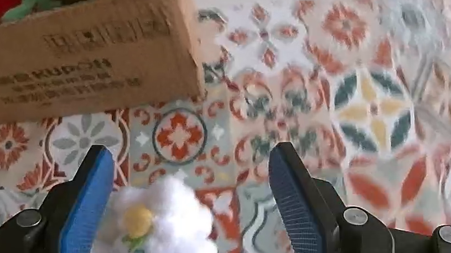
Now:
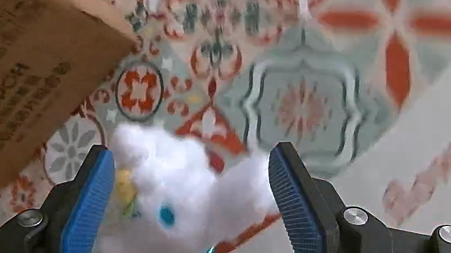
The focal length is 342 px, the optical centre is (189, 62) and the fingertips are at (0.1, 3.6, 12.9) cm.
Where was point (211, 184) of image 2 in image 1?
out of view
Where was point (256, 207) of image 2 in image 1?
out of view
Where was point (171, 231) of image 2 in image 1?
out of view
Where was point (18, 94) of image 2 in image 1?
[80, 78]
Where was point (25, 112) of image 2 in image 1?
[71, 91]
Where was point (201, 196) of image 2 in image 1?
out of view
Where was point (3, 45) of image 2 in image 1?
[108, 40]
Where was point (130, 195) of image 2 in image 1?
[142, 232]
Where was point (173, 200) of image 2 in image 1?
out of view
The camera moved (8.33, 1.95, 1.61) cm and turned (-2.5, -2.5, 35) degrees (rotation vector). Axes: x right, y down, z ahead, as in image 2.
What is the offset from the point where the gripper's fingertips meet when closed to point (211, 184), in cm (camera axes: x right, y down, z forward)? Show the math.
Match in image 1: out of view, so can't triangulate
Depth ≈ 18.3 cm
Right of the camera ≈ 1.2 cm
Down from the camera ≈ 6.8 cm
Offset = (right, down, depth) - fingertips = (1.2, 6.8, 18.3) - (0.1, 3.6, 12.9) = (1.1, 3.2, 5.4) cm
Would the fingertips close on that exact spot? no
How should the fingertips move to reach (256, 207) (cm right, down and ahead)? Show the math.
Match in image 1: out of view, so can't triangulate
Depth ≈ 16.3 cm
Right of the camera ≈ 3.5 cm
Down from the camera ≈ 7.5 cm
Offset = (right, down, depth) - fingertips = (3.5, 7.5, 16.3) - (0.1, 3.6, 12.9) = (3.4, 3.9, 3.4) cm
Would the fingertips close on that exact spot? no
